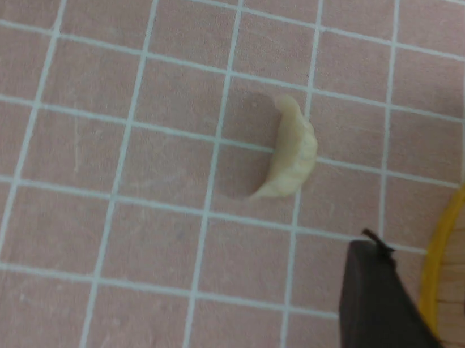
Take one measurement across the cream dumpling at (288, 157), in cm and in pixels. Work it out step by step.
Actual span ≈ 5.2 cm
Edge pixels: (279, 196), (300, 108)
Apparent span = √((300 - 279)² + (196 - 108)²) = 90 px
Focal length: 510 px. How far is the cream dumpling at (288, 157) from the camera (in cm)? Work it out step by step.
Depth = focal length · actual span / apparent span = 510 · 5.2 / 90 = 29.5 cm
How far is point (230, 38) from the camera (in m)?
0.298
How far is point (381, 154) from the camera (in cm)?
29.5
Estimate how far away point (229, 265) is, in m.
0.266
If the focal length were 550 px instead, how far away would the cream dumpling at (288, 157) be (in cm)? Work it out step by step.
Depth = focal length · actual span / apparent span = 550 · 5.2 / 90 = 31.8 cm
